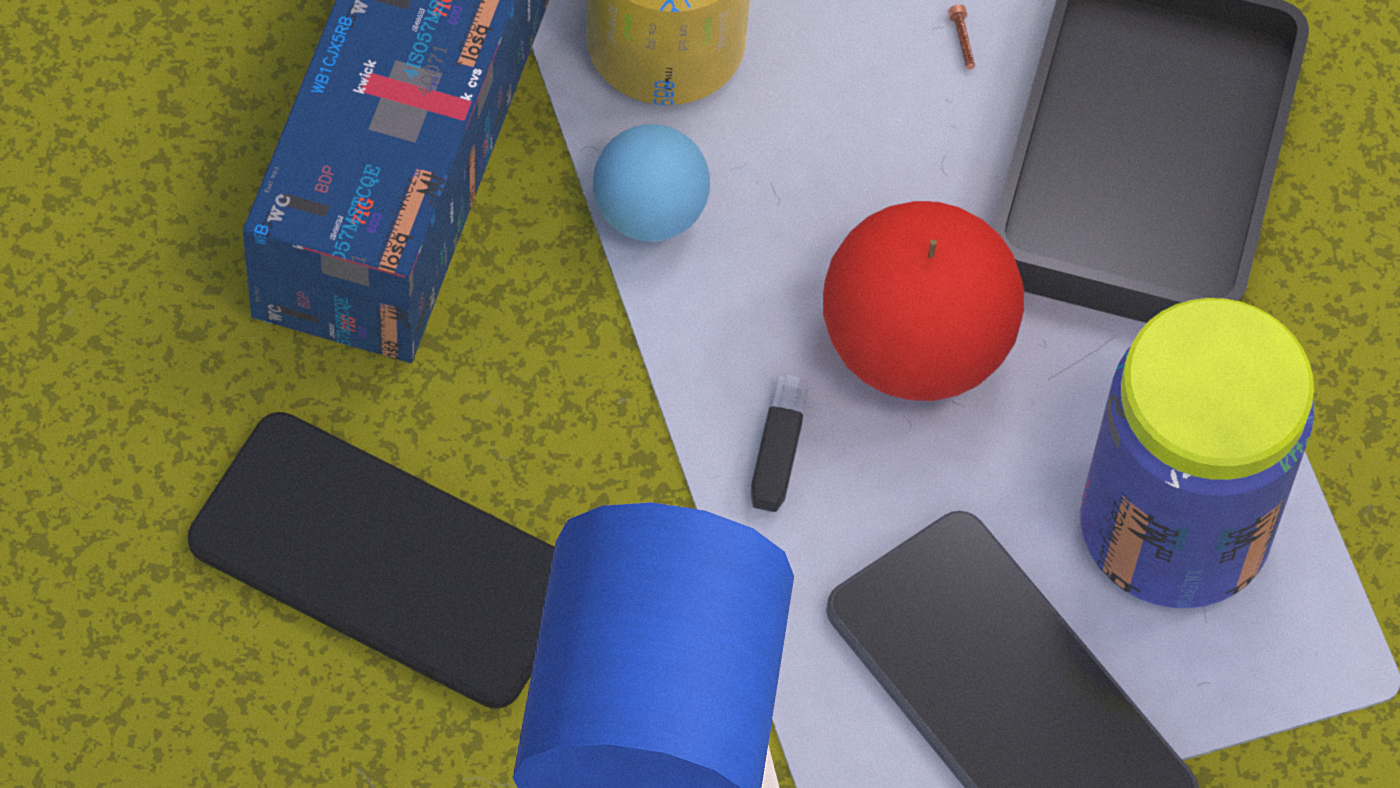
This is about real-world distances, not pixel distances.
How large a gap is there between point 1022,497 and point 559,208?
0.22 metres

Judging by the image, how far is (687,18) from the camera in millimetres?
1769

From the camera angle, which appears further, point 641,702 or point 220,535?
point 220,535

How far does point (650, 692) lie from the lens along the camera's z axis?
3.152 feet

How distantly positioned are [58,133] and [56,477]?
15.3 cm

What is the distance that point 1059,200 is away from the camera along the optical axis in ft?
5.96

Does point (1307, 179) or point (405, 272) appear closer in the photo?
point (405, 272)

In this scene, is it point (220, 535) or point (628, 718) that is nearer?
point (628, 718)

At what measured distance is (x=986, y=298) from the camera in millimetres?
1723

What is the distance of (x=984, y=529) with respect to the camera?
5.710 ft

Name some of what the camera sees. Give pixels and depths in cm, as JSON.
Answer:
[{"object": "tray", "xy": [1150, 150], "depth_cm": 182.7}, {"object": "phone", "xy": [379, 557], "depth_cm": 172.7}]

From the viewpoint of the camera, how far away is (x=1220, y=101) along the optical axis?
6.035 ft

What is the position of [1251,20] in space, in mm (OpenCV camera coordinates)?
(224, -152, 1850)

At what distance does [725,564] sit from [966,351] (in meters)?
0.75

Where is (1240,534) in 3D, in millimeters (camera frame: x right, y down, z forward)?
(199, 52, 1680)

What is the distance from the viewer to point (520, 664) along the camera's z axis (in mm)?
1709

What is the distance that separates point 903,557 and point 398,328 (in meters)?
0.21

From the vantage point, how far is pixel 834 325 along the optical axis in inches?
68.49
